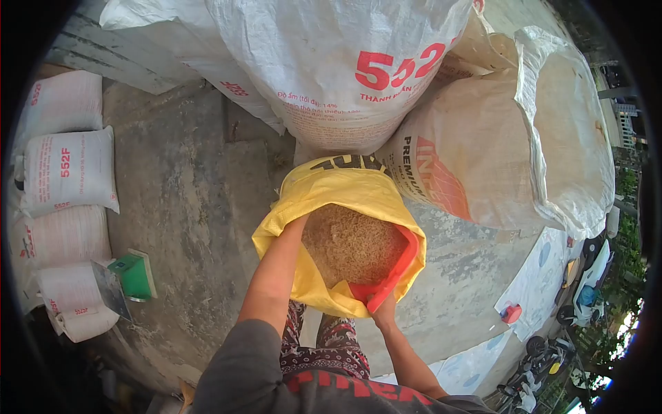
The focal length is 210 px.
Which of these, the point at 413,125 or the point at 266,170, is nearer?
the point at 413,125

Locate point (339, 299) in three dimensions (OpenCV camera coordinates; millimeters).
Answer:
(17, 197, 447)

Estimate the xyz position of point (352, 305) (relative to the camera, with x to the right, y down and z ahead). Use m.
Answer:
(0.046, 0.213, 0.447)

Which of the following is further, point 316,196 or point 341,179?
point 341,179

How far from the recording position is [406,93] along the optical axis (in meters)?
0.293

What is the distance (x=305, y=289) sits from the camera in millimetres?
425

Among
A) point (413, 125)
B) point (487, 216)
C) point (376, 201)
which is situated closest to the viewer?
point (487, 216)

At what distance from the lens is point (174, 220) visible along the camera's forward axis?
0.935m

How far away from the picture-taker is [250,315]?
0.873 ft

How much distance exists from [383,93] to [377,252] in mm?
381

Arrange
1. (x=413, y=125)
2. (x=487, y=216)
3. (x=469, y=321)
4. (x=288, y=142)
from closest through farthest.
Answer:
(x=487, y=216) < (x=413, y=125) < (x=288, y=142) < (x=469, y=321)

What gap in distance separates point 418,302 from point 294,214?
128.6 cm

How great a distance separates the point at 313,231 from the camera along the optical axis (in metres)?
0.618

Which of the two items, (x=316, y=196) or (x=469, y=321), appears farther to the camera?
(x=469, y=321)

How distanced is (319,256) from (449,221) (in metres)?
0.960

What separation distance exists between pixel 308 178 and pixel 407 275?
0.381 meters

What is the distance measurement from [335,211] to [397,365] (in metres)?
0.413

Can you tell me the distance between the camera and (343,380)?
0.695 ft

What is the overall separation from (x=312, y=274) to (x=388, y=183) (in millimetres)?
279

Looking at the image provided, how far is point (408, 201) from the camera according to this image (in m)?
1.130

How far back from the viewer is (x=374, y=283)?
1.862 feet

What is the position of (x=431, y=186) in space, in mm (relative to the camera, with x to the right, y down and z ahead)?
(237, -60, 461)

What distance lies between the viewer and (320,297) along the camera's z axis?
40.8 cm
